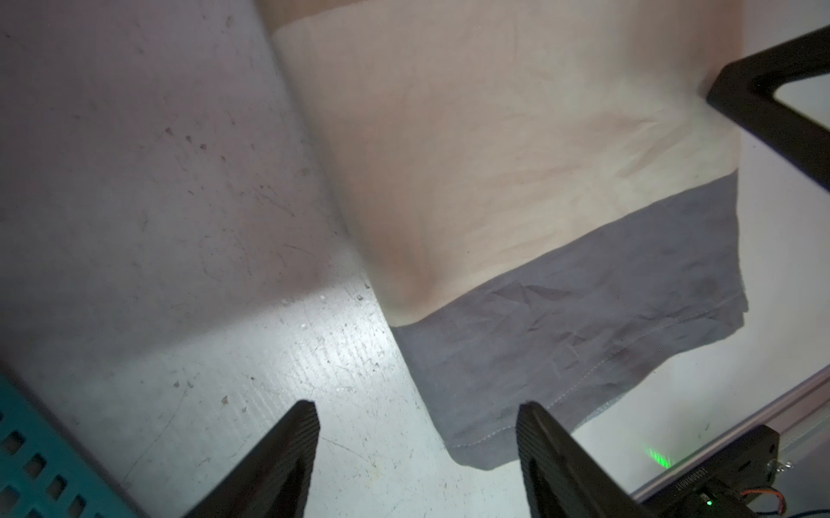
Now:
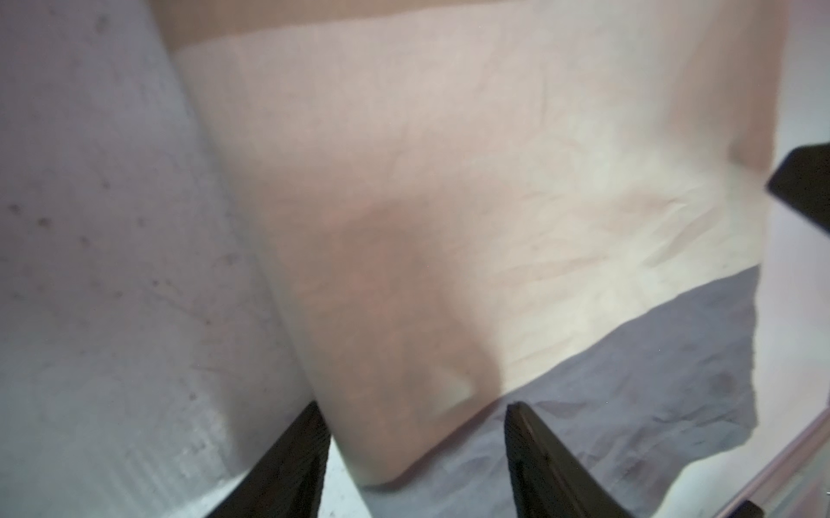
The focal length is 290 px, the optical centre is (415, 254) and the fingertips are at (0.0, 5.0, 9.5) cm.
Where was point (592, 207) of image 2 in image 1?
[565, 126]
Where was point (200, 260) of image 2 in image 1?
[287, 172]
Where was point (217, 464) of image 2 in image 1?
[301, 313]
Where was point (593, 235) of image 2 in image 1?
[568, 149]
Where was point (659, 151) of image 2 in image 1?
[624, 78]
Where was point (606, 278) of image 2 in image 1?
[582, 185]
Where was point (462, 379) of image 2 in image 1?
[464, 257]
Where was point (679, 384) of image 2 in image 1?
[662, 287]
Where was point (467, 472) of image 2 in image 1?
[472, 330]
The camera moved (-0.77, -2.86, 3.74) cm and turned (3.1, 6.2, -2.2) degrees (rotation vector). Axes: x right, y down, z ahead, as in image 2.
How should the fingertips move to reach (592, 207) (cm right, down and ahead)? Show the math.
In image 1: (565, 126)
Lens distortion: small
Corrected for the turn = (565, 126) rotated by (-3.1, -6.2, 2.2) degrees = (529, 155)
Shift in x = 529 − 592 = -63 px
Pixels from centre = 529 − 415 = 114 px
Depth = (focal length × move right − pixels from centre × move ahead) ÷ shift = (290 × (-0.77) − 114 × 3.74) ÷ (-63) = (-223.3 − 426.36) ÷ (-63) = -649.66 ÷ (-63) = 10.3 cm
Right of the camera = (x − centre x) × depth ÷ focal length = (592 − 415) × 10.3 ÷ 290 = 6.3 cm
Down from the camera = (y − centre y) × depth ÷ focal length = (207 − 254) × 10.3 ÷ 290 = -1.7 cm
Offset = (right, down, depth) − fingertips = (6.3, -1.7, 10.3) − (0.0, 5.0, 9.5) = (6.3, -6.7, 0.8) cm
If I closed now, would that point be between the fingertips? no
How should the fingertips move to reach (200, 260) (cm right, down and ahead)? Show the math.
In image 1: (287, 172)
Lens distortion: small, but non-square pixels can throw off triangulation
Estimated depth ≈ 7.5 cm
Right of the camera = (x − centre x) × depth ÷ focal length = (200 − 415) × 7.5 ÷ 290 = -5.6 cm
Down from the camera = (y − centre y) × depth ÷ focal length = (260 − 254) × 7.5 ÷ 290 = 0.2 cm
Offset = (right, down, depth) − fingertips = (-5.6, 0.2, 7.5) − (0.0, 5.0, 9.5) = (-5.6, -4.8, -2.0) cm
If I closed now, would that point be between the fingertips? no
